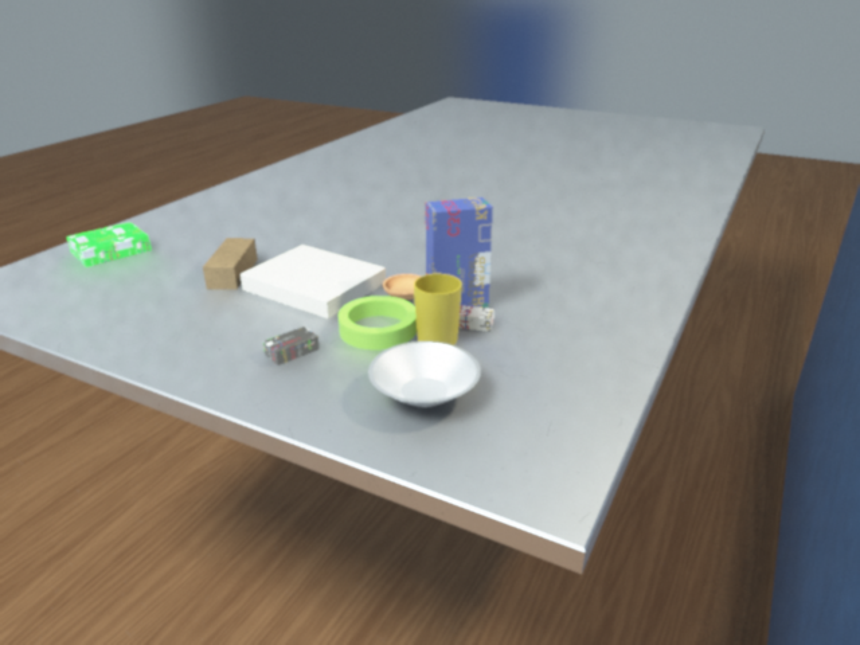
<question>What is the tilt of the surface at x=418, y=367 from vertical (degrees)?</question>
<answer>50</answer>
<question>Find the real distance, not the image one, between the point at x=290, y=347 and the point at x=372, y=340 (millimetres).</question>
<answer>98</answer>
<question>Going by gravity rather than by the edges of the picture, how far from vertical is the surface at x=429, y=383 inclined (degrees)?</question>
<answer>89</answer>
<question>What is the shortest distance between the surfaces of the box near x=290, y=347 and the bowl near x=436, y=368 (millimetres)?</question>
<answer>102</answer>
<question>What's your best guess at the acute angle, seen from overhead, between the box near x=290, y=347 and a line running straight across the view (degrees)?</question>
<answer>41</answer>
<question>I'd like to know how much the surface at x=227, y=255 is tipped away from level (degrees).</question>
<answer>0</answer>
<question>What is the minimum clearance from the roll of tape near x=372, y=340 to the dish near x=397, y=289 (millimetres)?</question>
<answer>29</answer>
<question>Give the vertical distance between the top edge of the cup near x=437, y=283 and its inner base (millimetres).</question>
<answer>75</answer>
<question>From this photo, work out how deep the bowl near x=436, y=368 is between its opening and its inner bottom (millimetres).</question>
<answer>26</answer>
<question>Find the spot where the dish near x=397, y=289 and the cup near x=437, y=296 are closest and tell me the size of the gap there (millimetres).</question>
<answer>80</answer>
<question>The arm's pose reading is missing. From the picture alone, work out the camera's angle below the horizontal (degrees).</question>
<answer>29</answer>
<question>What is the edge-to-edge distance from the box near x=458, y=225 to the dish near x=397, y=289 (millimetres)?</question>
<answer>10</answer>
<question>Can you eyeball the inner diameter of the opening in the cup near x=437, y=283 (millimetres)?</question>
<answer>55</answer>
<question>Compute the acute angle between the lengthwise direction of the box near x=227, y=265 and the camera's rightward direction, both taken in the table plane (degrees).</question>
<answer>87</answer>
